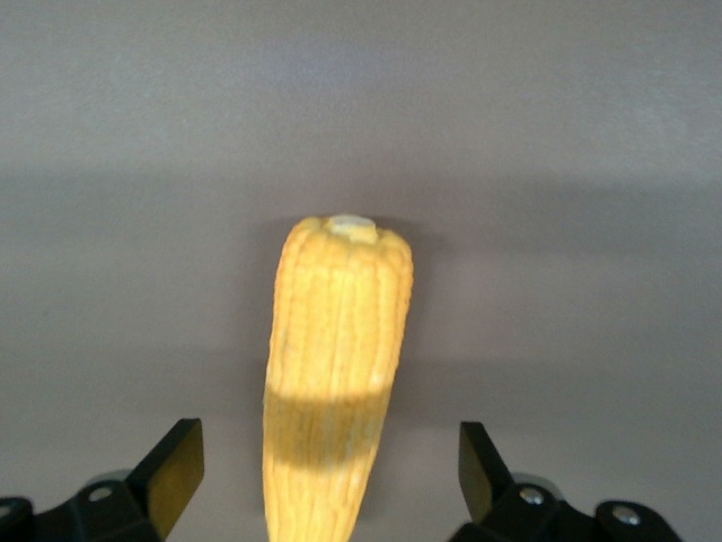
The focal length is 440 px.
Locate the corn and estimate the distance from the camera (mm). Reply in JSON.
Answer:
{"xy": [335, 372], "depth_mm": 150}

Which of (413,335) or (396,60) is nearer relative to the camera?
(396,60)

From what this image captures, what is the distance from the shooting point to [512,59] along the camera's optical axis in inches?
6.42

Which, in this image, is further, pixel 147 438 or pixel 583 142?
pixel 147 438

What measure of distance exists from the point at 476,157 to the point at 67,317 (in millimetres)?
197

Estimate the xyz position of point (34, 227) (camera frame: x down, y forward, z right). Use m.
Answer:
(-0.020, 0.192, -0.146)

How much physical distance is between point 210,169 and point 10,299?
117 millimetres

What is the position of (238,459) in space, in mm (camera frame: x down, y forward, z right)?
(93, 217, -63)

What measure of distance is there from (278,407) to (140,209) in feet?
0.339

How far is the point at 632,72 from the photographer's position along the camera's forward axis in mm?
162

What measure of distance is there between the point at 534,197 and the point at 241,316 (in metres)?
0.135

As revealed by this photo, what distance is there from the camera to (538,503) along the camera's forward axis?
10.1 centimetres

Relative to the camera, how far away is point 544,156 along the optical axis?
17.1cm

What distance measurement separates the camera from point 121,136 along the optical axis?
0.179 m

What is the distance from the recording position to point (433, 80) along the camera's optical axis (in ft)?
0.546

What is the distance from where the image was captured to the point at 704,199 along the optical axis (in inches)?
6.76

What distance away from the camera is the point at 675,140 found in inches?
6.57

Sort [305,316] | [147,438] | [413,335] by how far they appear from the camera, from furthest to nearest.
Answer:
[147,438] → [413,335] → [305,316]
